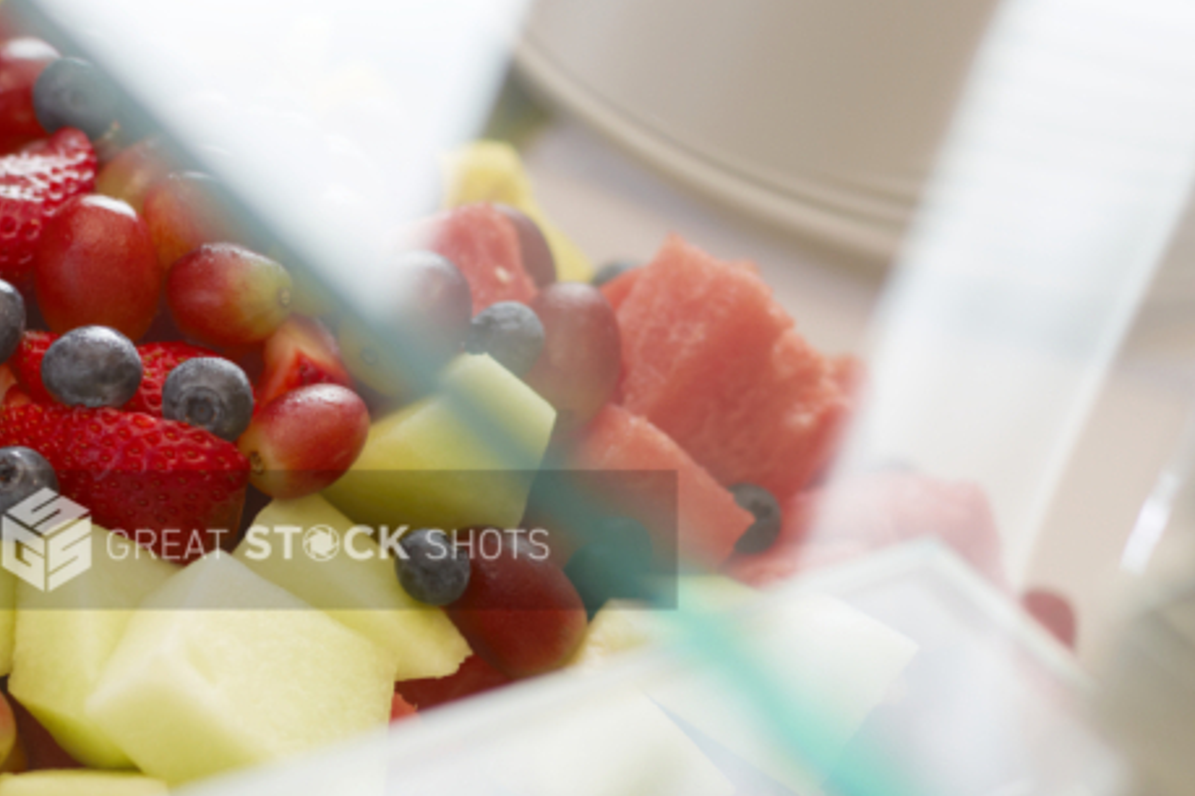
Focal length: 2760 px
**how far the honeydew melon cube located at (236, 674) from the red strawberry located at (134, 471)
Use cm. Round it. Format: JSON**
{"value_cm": 4}

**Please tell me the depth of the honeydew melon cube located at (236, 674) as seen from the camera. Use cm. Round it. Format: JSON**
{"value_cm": 30}

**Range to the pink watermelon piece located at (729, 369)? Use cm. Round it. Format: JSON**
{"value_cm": 33}

